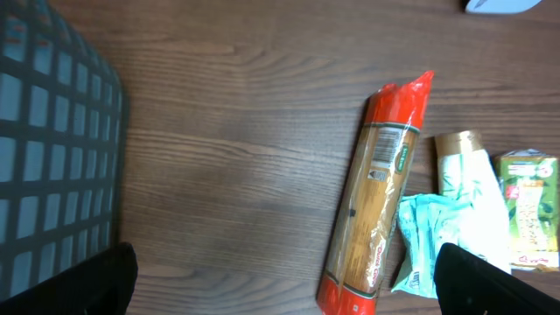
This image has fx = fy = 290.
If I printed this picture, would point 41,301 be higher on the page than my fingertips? Nope.
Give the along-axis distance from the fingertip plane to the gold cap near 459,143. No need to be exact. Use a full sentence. The forward offset of the gold cap near 459,143 from the gripper's fingertips along the approach axis is 23 cm.
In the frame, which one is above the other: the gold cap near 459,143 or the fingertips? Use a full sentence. The gold cap near 459,143 appears above the fingertips in the frame.
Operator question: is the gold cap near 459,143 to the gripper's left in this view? Nope.
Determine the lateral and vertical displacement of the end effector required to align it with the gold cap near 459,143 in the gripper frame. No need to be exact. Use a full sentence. The sideways and vertical offset from the gripper's axis to the gold cap near 459,143 is 21 cm to the right and 6 cm down.
